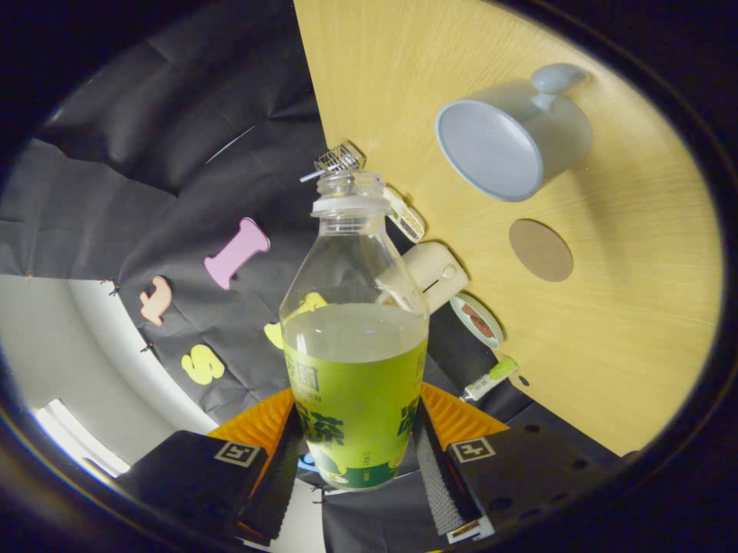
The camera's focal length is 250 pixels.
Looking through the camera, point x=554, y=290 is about 12.3in away.
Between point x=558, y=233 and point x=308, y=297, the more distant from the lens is point x=558, y=233.
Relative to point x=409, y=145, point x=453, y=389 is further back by 16.5in.
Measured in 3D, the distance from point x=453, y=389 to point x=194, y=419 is 59.3in.
